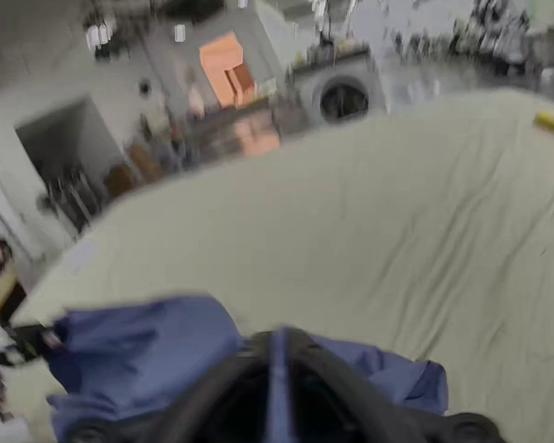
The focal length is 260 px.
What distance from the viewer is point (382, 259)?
0.288 m

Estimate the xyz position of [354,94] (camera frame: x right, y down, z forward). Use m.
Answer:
(0.569, -0.932, 1.693)

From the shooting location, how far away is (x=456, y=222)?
0.914 feet

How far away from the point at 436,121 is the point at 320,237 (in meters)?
0.460

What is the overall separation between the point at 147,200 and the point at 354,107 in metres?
1.572

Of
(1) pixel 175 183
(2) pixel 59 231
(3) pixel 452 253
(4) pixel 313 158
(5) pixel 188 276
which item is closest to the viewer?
(3) pixel 452 253

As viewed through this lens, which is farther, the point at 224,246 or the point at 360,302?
the point at 224,246

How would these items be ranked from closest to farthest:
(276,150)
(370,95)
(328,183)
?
(328,183)
(276,150)
(370,95)

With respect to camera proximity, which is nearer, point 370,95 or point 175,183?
point 175,183

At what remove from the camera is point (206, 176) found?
83.5cm

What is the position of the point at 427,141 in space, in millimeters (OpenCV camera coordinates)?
(316, -167, 464)

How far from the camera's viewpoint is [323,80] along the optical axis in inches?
64.44

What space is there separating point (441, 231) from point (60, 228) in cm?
493.1

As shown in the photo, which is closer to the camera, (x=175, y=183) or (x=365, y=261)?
(x=365, y=261)

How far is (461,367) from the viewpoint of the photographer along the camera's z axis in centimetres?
15.7

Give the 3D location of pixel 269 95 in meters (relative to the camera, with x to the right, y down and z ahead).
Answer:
(-0.051, -0.878, 1.661)

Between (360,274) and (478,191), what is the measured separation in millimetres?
225

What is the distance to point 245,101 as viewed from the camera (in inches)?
65.48

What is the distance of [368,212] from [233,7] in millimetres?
7165

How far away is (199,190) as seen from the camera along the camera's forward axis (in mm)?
742

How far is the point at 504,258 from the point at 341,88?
1794 millimetres

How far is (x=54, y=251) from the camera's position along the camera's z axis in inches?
130.40

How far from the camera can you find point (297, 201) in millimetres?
470
